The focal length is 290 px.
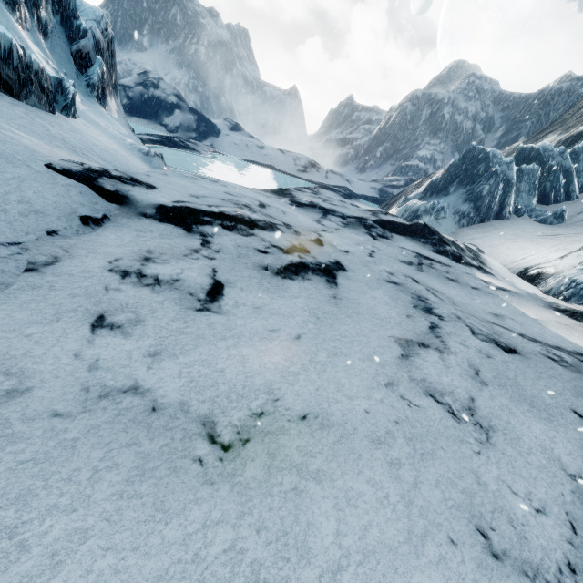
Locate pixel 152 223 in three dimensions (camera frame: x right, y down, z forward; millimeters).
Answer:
(-2906, -1420, 6098)

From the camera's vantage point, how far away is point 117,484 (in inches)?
80.7

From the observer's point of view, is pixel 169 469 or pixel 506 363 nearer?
pixel 169 469

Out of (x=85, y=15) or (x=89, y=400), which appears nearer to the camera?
(x=89, y=400)

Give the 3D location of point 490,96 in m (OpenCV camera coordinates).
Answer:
(44.13, -43.32, 64.62)

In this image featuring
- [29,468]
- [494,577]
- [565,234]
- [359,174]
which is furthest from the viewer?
[359,174]

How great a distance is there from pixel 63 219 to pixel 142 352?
349 cm

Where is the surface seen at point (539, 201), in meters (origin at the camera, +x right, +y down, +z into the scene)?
(21.98, -7.95, 25.81)

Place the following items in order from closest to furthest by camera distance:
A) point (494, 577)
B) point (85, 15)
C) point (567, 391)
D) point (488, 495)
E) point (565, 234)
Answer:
1. point (494, 577)
2. point (488, 495)
3. point (567, 391)
4. point (85, 15)
5. point (565, 234)

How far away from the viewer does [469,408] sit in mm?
3869

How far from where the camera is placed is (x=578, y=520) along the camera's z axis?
2.89m

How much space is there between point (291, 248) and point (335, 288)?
1539mm

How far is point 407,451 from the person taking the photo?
303 centimetres

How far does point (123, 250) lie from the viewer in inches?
190

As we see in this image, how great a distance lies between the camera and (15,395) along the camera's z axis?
2.33m

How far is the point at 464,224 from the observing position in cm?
2223

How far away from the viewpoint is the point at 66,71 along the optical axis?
12.2 metres

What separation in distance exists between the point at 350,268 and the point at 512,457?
5383mm

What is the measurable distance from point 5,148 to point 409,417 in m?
8.16

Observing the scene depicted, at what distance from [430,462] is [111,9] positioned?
341 feet

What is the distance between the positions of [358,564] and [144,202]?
7229mm

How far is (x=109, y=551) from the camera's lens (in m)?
1.75

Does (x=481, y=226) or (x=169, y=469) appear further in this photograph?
(x=481, y=226)
